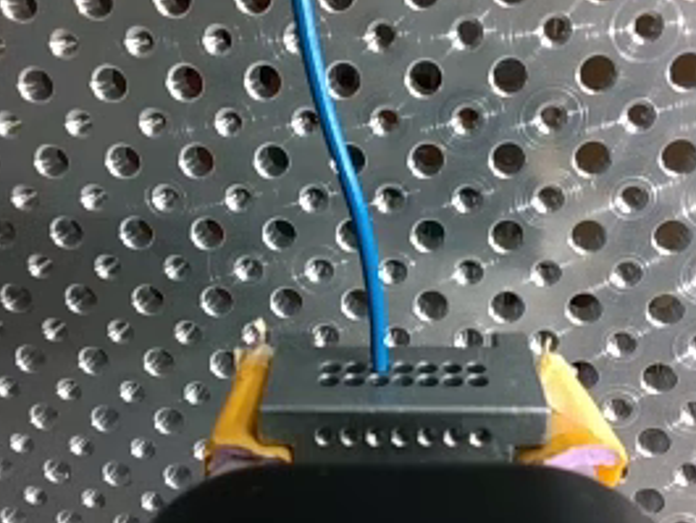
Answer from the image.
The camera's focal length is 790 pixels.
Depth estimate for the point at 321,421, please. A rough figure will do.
Roughly 12 centimeters.

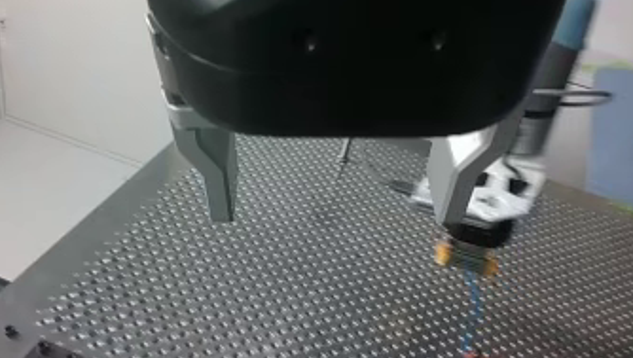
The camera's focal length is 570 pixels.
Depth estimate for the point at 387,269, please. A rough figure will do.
Roughly 74 centimeters.

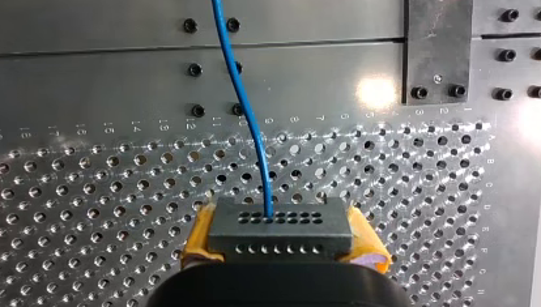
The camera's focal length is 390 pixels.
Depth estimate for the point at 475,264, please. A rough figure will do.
Roughly 34 centimeters.

